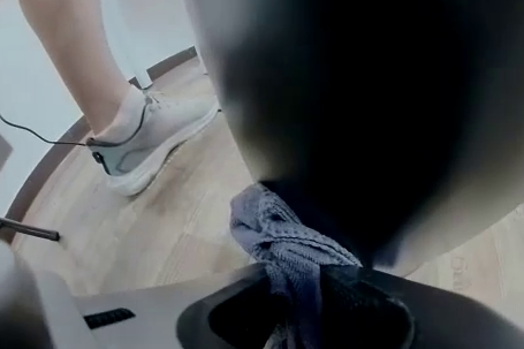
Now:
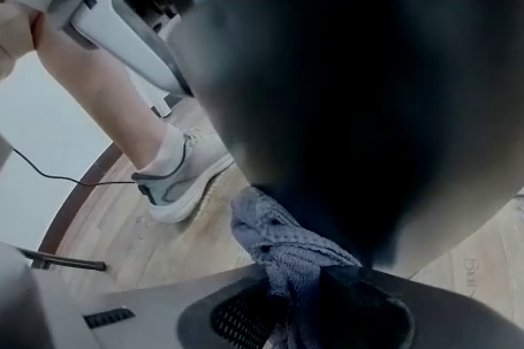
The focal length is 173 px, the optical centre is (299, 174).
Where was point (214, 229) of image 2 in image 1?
[164, 200]
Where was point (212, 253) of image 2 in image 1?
[157, 226]
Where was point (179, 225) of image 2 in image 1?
[132, 196]
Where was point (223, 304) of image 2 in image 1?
on the gripper
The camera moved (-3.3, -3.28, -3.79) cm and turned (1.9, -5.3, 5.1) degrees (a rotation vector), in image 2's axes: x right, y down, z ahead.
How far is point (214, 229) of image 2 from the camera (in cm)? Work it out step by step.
Same point in image 1: (164, 200)
Lens distortion: too large to triangulate
Depth ≈ 28.9 cm
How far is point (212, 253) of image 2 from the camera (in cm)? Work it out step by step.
Same point in image 1: (157, 226)
Lens distortion: too large to triangulate
Depth ≈ 25.8 cm
